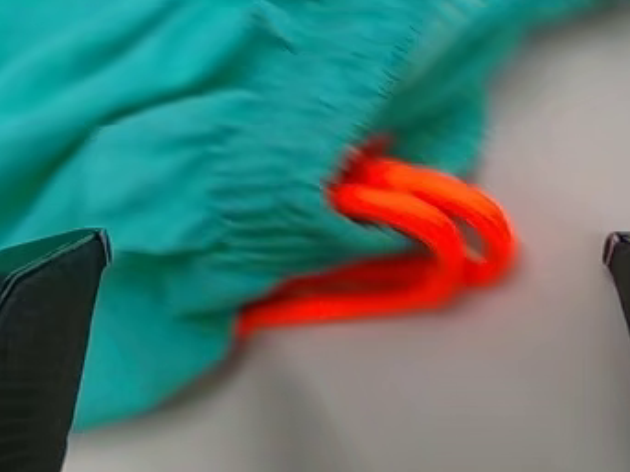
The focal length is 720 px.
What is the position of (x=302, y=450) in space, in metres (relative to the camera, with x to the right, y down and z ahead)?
(-0.002, 0.038, 0.130)

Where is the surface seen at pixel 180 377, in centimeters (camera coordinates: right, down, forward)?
(-2.5, 2.6, 13.5)

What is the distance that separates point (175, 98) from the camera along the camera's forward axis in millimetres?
120

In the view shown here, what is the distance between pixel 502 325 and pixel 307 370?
39 millimetres

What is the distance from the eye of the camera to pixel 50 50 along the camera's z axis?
0.140 m

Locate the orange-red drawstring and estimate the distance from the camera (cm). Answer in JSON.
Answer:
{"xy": [441, 254], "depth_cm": 9.9}

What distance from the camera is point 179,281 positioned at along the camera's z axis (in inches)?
4.85

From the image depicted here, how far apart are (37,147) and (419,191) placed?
7.7 cm

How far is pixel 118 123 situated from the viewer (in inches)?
4.90

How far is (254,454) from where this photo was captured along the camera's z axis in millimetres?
136

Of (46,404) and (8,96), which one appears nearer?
(46,404)

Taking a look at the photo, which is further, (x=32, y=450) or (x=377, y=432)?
(x=377, y=432)

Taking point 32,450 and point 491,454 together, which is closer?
point 32,450

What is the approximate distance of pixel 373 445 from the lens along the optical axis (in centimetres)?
12.1

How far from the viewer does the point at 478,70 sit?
106 millimetres

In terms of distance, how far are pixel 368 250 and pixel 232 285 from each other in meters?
0.027

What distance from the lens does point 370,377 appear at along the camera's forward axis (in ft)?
0.404
